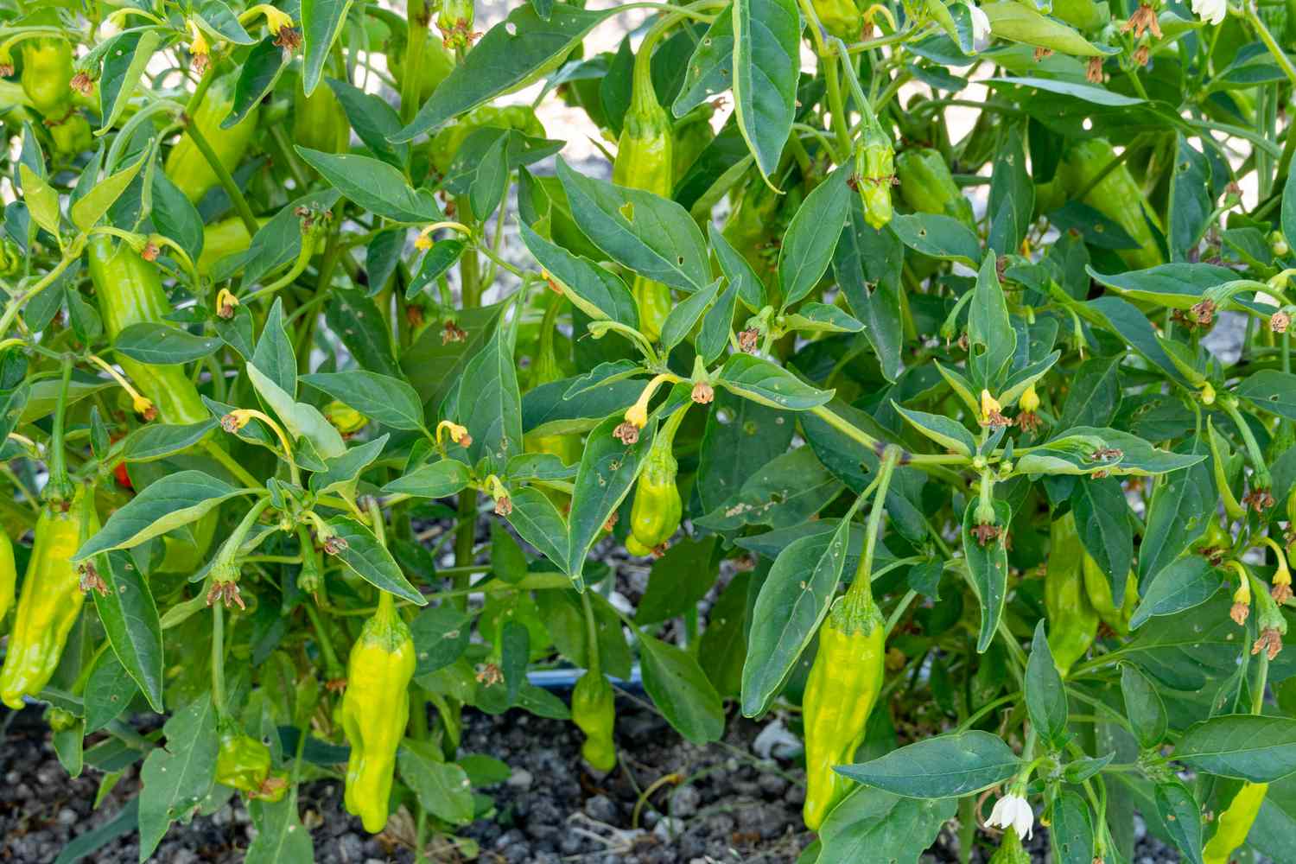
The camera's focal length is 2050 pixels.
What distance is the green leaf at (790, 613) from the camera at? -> 0.729 m
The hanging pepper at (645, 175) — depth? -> 0.796 m
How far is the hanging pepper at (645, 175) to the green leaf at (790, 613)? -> 0.185 m
